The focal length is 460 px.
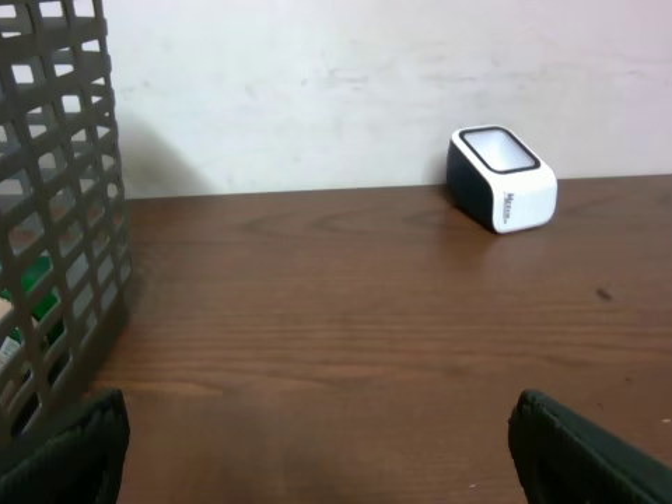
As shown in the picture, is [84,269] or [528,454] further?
[84,269]

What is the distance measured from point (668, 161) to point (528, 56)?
283mm

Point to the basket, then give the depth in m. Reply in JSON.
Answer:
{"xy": [4, 210], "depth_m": 0.214}

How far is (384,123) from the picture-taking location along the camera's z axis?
585 millimetres

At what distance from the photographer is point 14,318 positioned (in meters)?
0.216

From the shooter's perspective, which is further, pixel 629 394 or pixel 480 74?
pixel 480 74

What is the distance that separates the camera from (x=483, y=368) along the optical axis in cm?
33.9

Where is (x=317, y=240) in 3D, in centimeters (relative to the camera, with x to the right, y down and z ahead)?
(-2.2, -1.3, 50.3)

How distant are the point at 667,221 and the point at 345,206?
378 millimetres

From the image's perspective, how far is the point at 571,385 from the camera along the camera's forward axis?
0.327 meters

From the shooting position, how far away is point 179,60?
51.4 centimetres

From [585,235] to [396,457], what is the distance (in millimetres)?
369

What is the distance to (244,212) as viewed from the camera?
1.838 ft

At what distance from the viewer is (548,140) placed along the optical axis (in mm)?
626

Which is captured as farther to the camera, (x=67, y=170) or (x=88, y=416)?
(x=67, y=170)

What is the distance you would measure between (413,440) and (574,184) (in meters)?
0.504

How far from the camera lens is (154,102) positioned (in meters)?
0.533

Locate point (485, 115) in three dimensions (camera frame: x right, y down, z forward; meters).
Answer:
(0.192, -0.177, 0.597)
